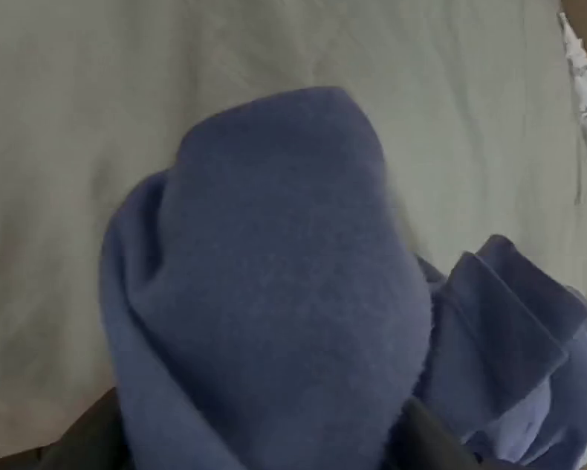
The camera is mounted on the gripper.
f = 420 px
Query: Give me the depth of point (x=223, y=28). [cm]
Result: 14.2
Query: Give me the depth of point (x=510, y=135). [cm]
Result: 32.7
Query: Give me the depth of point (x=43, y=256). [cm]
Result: 10.1
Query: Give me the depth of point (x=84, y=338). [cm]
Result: 10.8
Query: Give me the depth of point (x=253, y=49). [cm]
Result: 15.1
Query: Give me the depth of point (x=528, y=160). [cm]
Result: 35.5
